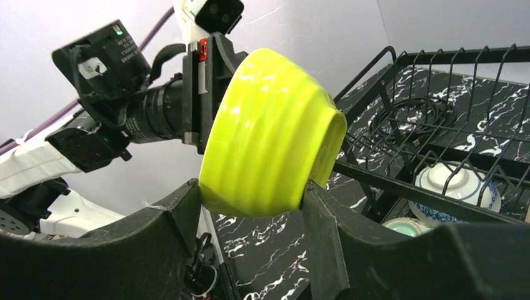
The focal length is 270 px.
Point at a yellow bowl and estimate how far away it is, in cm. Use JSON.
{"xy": [279, 128], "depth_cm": 12.3}
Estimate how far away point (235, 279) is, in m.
0.542
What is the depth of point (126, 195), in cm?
72.6
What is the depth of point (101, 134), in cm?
27.7
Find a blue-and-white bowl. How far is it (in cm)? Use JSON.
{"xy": [464, 185], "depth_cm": 37.3}
